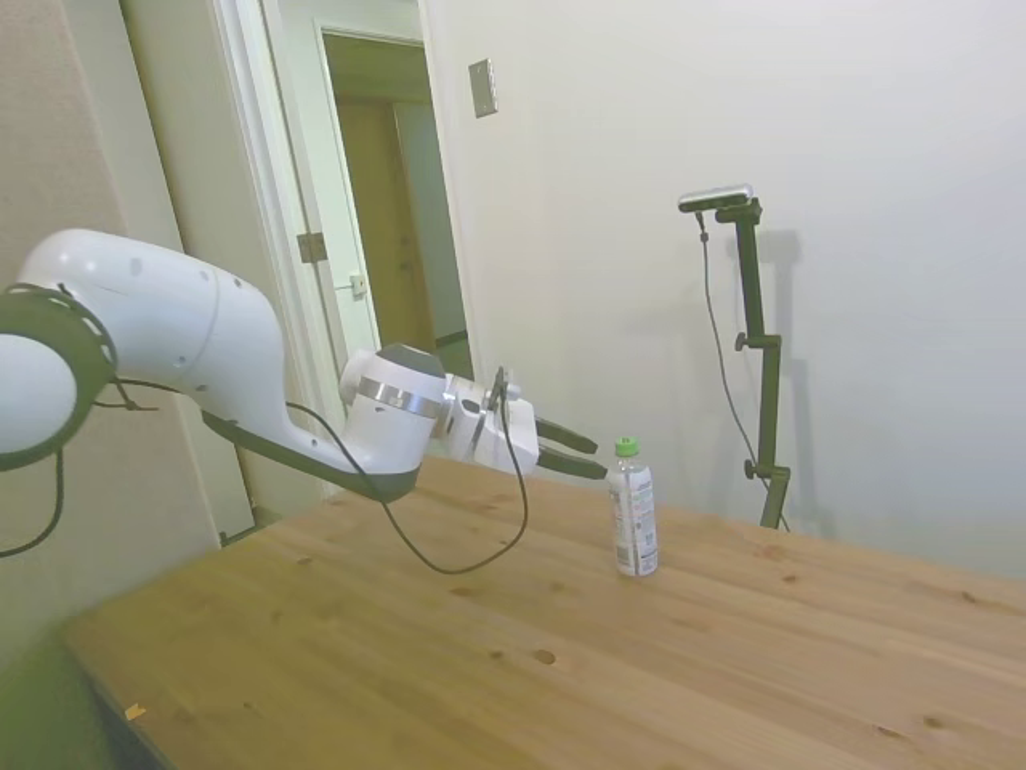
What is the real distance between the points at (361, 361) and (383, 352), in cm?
7.1
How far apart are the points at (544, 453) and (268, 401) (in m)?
0.345
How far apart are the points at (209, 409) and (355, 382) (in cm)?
21.3
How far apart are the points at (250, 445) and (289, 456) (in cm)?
4.0
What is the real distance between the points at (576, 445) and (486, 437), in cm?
18.5
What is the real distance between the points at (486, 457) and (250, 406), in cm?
28.4
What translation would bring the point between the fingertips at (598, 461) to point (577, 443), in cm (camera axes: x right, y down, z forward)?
-2.5, -2.1, 3.1
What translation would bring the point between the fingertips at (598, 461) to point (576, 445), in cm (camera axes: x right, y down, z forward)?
-2.7, -1.9, 3.2
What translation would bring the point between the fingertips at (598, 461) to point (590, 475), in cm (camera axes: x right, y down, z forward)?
-1.6, 1.3, -4.3
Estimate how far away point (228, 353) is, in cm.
52.9
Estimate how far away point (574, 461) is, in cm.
80.4
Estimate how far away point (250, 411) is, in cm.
57.1
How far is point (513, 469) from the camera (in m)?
0.753
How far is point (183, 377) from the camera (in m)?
0.525
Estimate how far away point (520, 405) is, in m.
0.901
